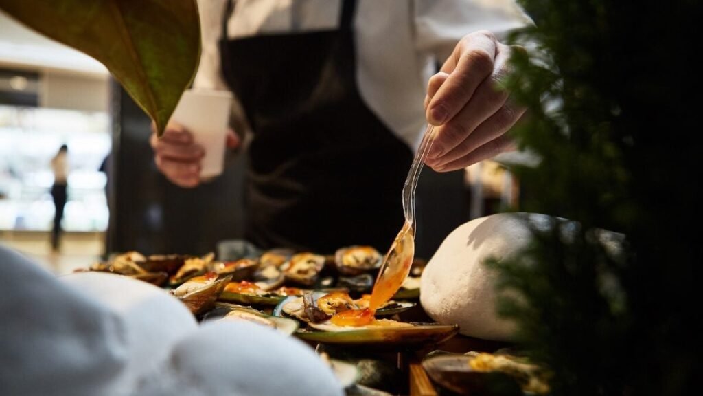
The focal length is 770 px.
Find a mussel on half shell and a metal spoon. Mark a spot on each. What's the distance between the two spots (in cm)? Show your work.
Mussel on half shell: pixel (201, 291), depth ≈ 52.5 cm
Metal spoon: pixel (406, 234), depth ≈ 59.2 cm
Difference across the image ≈ 14.8 cm
Depth difference = 59.2 - 52.5 = 6.7 cm
Distance = √(difference across the image² + depth difference²) = √(14.8² + 6.7²) = 16.2 cm
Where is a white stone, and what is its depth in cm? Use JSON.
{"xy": [470, 277], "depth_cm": 53.8}
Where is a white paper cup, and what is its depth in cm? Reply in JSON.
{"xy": [206, 124], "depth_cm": 87.3}
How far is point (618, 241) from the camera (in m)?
0.39
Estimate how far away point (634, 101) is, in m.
0.37
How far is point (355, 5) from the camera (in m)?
1.04
